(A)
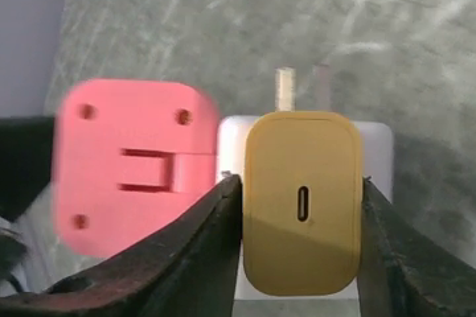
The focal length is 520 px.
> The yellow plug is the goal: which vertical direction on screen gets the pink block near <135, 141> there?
down
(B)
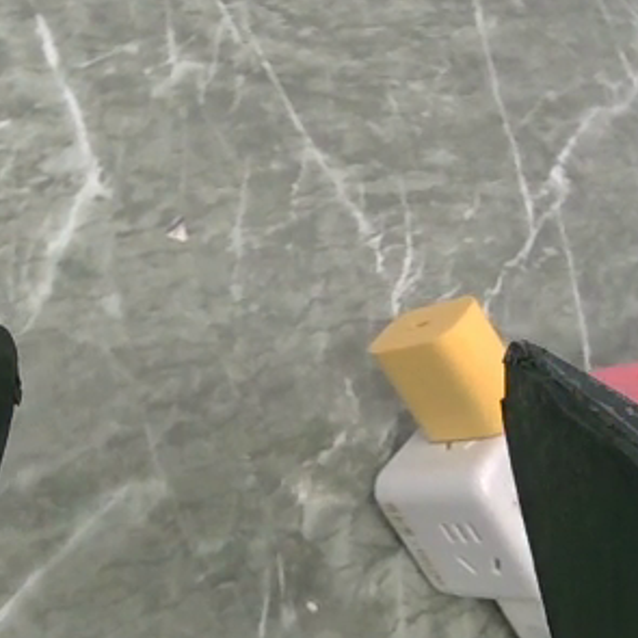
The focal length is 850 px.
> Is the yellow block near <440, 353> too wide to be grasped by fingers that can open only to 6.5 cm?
Nope
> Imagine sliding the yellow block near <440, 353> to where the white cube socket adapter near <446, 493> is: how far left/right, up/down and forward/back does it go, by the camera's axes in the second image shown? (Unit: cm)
0 to the right, then 5 down, then 0 forward
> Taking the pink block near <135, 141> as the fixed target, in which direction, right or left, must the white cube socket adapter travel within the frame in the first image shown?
left
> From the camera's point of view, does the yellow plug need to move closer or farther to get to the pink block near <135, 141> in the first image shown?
farther
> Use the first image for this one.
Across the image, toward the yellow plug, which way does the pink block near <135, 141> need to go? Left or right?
right
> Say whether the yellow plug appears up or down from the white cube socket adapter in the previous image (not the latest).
down
